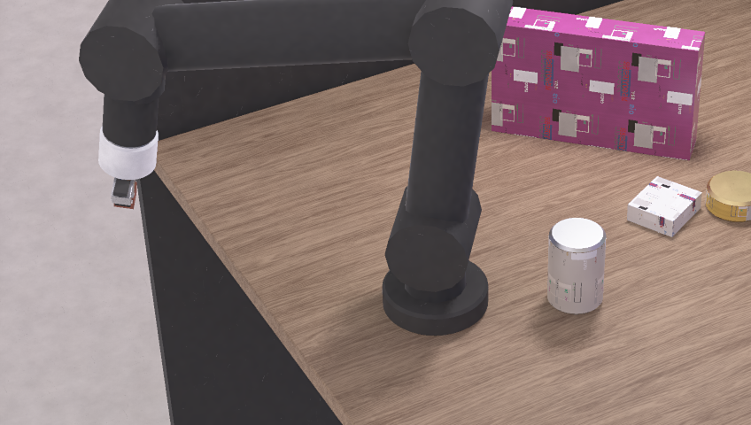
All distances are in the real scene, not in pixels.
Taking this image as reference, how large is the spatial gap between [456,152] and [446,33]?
183 mm

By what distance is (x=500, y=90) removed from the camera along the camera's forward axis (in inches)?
104.71

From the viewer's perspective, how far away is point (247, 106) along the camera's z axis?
2.786m

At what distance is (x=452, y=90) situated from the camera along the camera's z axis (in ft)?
6.976

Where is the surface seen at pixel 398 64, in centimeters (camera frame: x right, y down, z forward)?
(3.6, -24.0, 288.2)

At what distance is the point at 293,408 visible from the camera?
3.182 meters

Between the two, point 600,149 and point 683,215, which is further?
point 600,149

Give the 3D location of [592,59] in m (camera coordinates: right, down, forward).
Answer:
(0.314, -0.221, 2.578)

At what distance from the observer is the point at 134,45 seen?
7.034 ft

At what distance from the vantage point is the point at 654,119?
260.3 cm

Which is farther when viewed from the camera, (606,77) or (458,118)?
(606,77)

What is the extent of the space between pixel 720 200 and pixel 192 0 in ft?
2.696

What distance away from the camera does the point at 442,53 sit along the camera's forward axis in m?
2.078

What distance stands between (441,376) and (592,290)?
236 mm

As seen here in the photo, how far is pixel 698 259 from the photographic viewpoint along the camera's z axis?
2435 mm

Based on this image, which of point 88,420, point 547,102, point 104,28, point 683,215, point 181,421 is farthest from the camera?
point 88,420

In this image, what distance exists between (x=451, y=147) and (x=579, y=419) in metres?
0.369
